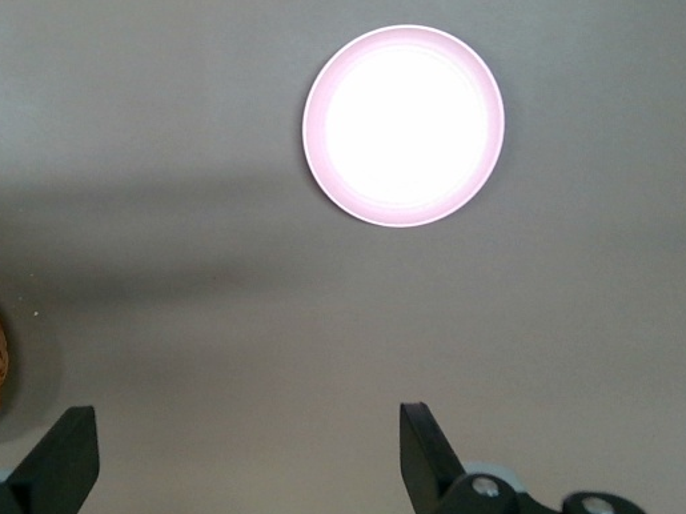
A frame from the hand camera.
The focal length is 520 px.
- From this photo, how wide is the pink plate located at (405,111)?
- Around 20 cm, I'd say.
